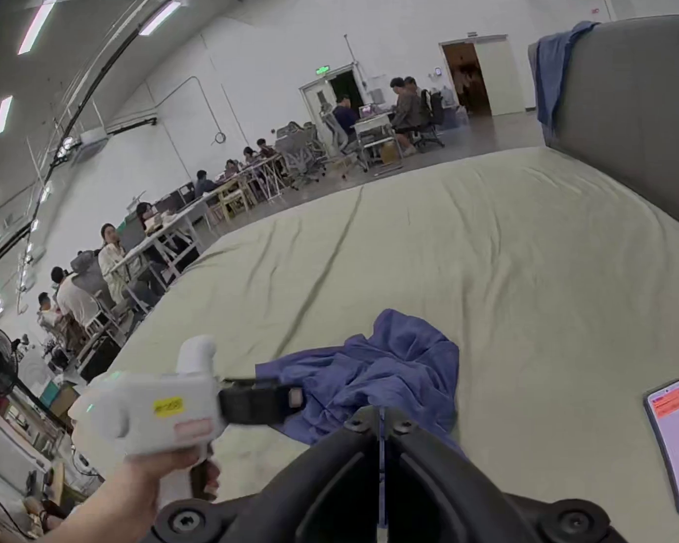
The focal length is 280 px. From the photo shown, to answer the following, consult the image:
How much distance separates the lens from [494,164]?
3.207 ft

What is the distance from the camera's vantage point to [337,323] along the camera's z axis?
538 mm

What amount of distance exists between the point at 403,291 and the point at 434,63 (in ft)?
23.245

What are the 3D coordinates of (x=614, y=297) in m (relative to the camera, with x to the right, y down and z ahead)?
(0.437, 0.032, 0.292)

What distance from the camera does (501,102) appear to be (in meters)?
5.246

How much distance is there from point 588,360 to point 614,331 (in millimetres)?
72

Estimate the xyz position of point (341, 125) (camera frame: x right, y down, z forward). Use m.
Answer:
(-0.031, -2.111, 3.706)

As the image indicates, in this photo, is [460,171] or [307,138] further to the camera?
[307,138]

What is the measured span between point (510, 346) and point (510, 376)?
0.170 ft

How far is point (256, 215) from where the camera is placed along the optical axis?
472.9cm

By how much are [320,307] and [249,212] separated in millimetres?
5048

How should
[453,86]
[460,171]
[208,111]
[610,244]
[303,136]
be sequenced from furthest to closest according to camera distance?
1. [208,111]
2. [453,86]
3. [303,136]
4. [460,171]
5. [610,244]

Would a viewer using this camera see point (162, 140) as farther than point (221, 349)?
Yes

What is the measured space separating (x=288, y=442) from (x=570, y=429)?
37.7cm

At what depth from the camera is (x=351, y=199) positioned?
1.194 meters

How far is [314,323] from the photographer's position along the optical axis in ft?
1.864

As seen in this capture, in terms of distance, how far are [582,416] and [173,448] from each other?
42.9cm

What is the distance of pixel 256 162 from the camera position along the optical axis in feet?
17.255

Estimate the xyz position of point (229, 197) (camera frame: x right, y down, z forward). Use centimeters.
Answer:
(-225.3, -150.8, 531.0)

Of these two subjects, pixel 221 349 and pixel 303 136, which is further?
pixel 303 136

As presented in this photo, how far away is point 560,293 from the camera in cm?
35.7

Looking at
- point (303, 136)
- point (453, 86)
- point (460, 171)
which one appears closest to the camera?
point (460, 171)

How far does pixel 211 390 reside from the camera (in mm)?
237
